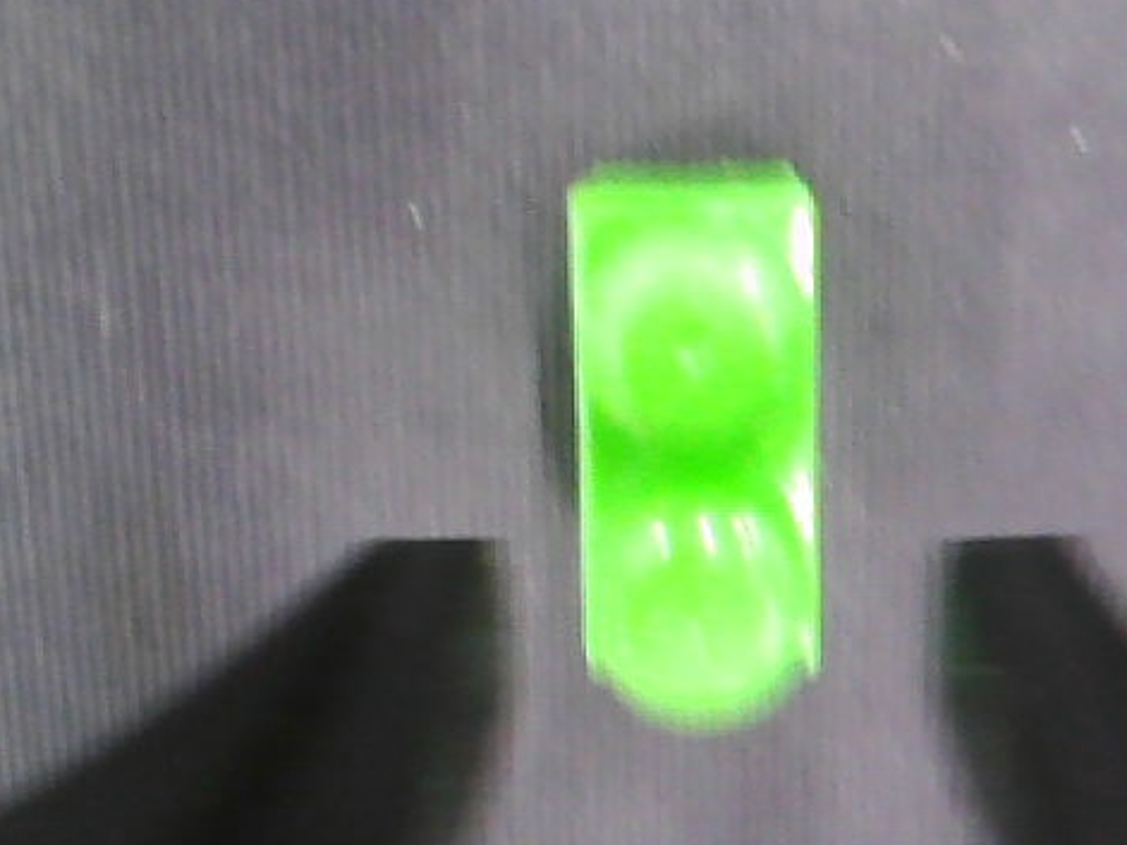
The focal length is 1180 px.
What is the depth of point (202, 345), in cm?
18.1
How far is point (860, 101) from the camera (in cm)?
17.1
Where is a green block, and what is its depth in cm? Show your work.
Position in the image: (692, 257)
Opposite edges: (581, 449), (817, 443)
Size in the image = √((817 − 581)² + (449 − 443)²) = 236 px
True size ≈ 3.0 cm
Depth = focal length × true size / size in the image = 1180 × 3.0 / 236 = 15.0 cm
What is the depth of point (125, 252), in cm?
17.9
